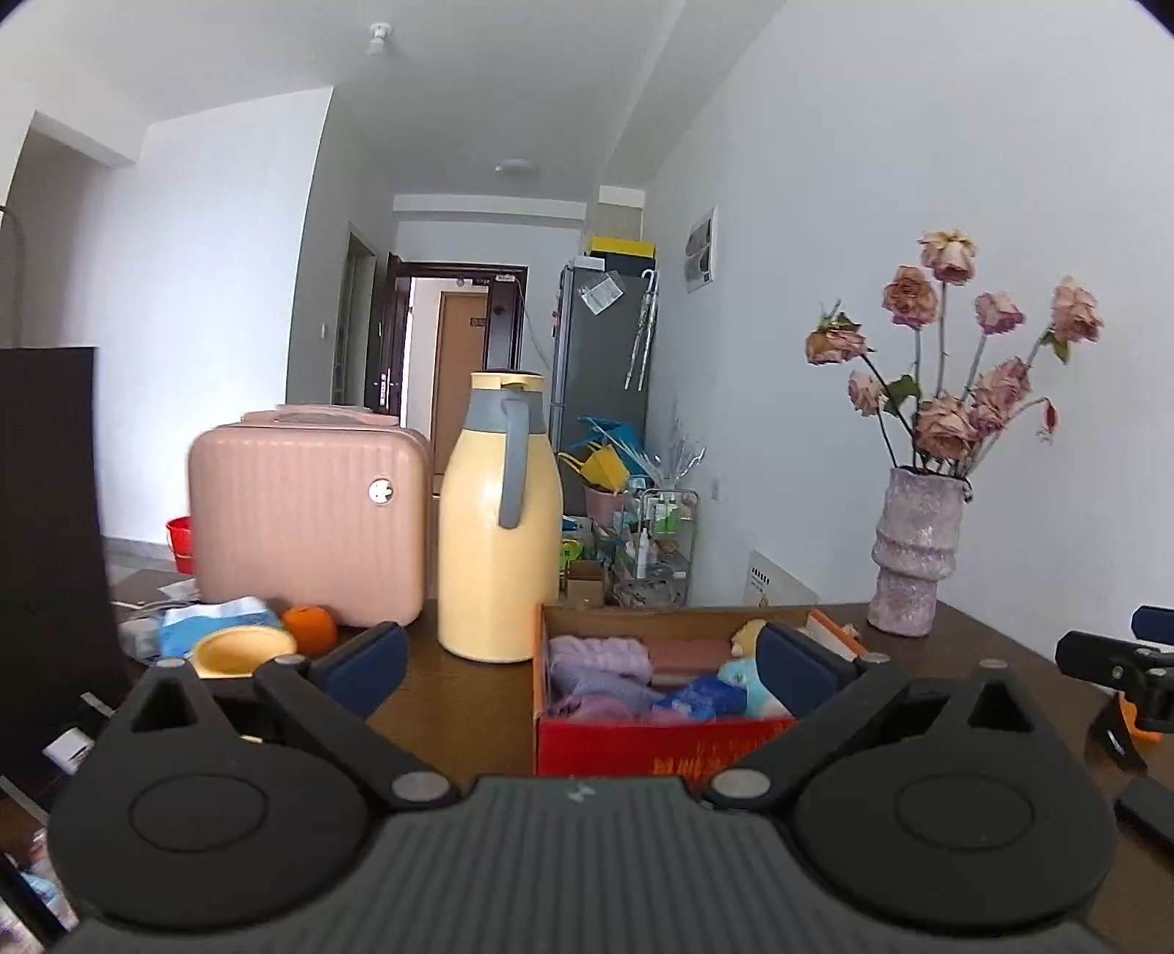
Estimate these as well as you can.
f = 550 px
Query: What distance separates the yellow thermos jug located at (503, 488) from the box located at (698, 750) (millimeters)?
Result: 294 mm
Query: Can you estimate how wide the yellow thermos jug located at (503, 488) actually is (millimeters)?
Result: 131 mm
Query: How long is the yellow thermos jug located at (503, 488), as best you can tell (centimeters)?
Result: 30.9 cm
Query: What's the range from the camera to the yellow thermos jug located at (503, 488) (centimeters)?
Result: 51.9 cm
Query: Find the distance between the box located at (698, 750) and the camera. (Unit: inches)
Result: 14.6 in
